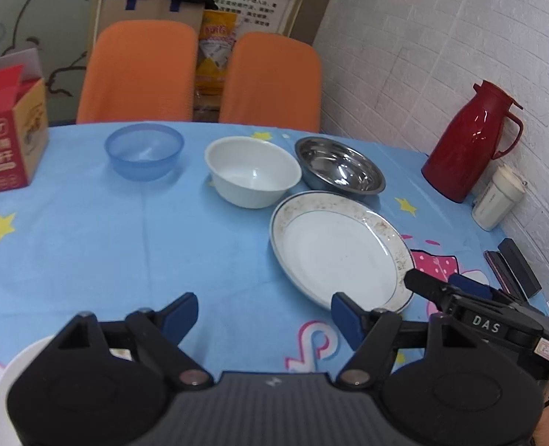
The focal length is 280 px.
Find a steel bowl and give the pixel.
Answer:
(341, 167)

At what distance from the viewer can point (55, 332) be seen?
0.15 meters

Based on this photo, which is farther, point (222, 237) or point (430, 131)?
point (430, 131)

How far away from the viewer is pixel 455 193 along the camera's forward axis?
530 mm

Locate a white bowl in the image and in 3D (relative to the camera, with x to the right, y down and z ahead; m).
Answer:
(252, 170), at (-0.030, -0.070, 0.366)

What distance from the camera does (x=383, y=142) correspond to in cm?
86.0

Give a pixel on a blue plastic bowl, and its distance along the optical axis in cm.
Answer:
[143,153], 34.3 cm

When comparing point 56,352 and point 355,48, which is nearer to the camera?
point 56,352

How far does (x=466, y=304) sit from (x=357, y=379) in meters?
0.14

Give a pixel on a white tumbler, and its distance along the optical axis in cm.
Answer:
(497, 198), 44.8 cm

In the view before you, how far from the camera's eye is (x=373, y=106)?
88.0cm

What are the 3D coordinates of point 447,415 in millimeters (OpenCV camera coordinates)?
(37, 41, 39)

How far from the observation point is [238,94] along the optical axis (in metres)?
0.82

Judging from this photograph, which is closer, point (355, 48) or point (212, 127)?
point (212, 127)

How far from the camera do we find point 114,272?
0.700 ft

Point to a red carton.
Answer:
(5, 139)

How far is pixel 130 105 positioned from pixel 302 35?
938 millimetres

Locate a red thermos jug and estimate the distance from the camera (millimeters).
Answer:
(469, 144), 469 millimeters

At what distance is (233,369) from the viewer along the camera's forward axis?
7.40 inches

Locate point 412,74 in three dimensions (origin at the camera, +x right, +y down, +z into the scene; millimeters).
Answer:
(435, -476, 702)

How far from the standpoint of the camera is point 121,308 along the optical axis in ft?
0.63

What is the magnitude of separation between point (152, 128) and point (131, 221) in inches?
5.86

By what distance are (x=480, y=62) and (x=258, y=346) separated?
32.07 inches
